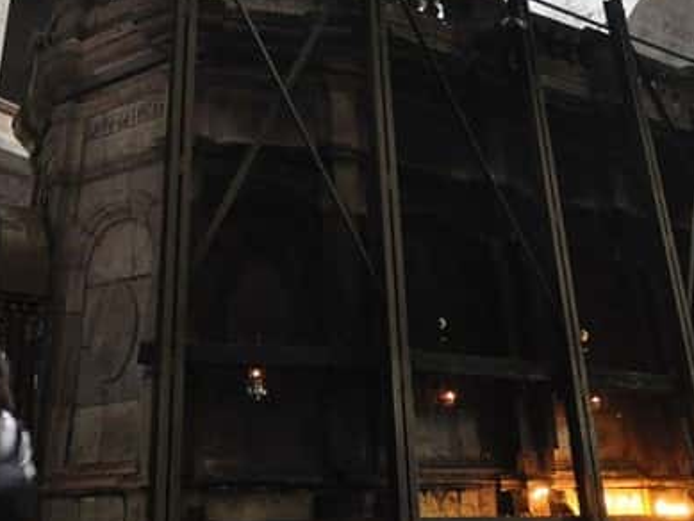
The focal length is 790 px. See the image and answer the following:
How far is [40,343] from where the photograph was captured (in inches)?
284

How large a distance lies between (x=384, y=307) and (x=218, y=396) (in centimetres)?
170

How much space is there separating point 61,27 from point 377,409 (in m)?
5.06

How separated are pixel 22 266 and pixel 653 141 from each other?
7.23 metres

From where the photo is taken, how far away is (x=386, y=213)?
21.8 feet

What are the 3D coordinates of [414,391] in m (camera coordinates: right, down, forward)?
(0.62, 1.19, 7.61)

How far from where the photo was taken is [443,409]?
7.62m

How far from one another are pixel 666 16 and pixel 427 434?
1526 cm

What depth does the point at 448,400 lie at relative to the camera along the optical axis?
7.62 m

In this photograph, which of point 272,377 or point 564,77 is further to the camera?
point 564,77

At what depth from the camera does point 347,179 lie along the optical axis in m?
7.20

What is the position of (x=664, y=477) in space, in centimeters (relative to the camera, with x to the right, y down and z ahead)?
(335, 224, 876)

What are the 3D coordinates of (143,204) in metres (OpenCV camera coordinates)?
(-1.81, -0.52, 6.93)

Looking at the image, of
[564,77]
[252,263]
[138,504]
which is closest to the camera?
[138,504]

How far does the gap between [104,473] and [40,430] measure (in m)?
0.82

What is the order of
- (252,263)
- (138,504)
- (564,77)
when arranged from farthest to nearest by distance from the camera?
(564,77) → (252,263) → (138,504)

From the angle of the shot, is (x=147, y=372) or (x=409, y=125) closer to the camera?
(x=147, y=372)

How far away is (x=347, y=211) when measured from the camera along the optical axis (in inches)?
266

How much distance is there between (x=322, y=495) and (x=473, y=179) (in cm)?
349

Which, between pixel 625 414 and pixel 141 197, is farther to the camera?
pixel 625 414

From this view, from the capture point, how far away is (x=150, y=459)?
5.56 m

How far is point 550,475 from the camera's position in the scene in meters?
7.74

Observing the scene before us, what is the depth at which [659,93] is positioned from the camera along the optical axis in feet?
32.8
